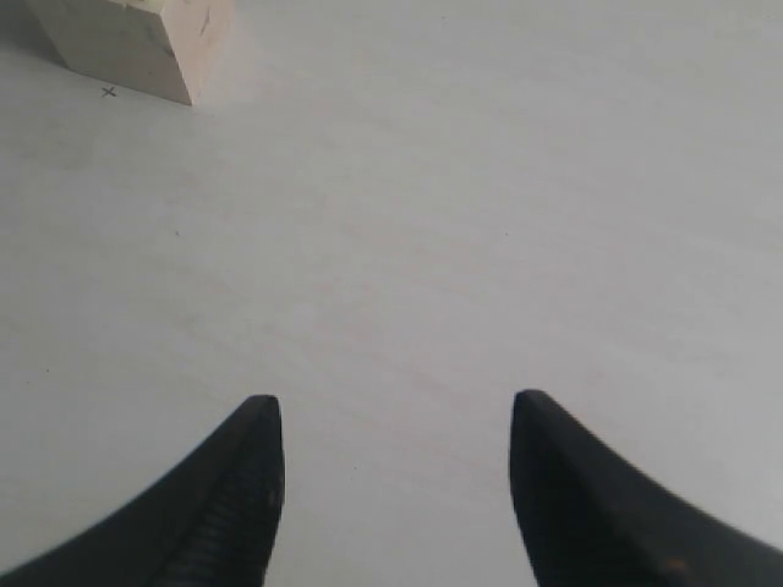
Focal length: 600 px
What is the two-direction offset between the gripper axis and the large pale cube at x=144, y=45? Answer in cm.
13.2 centimetres to the left and 7.2 centimetres up
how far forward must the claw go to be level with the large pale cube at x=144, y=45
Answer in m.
0.254 metres
